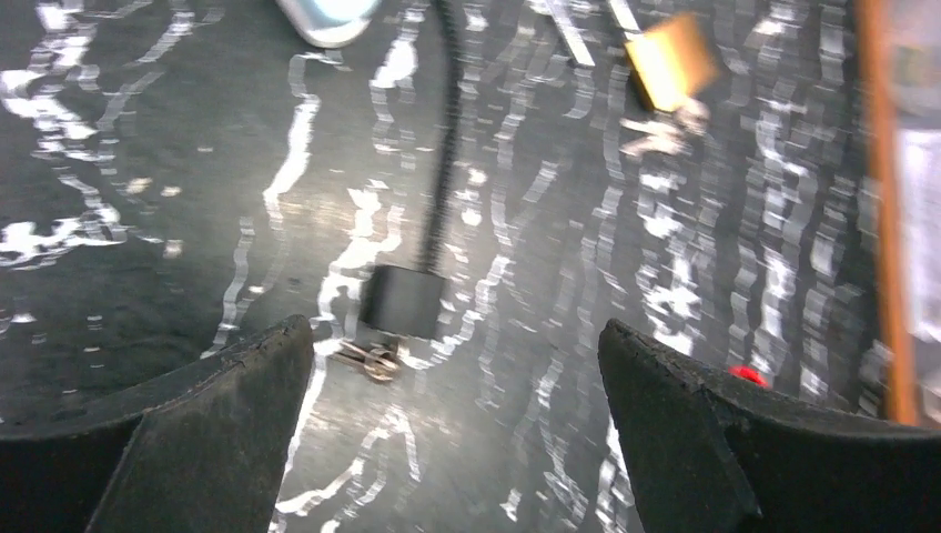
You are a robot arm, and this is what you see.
Query: how far ahead along the gripper direction is the black padlock near 403,291
Result: 5.5 cm
Query: Relative to the hand, does the black padlock near 403,291 fall on the left or right?
Result: Left
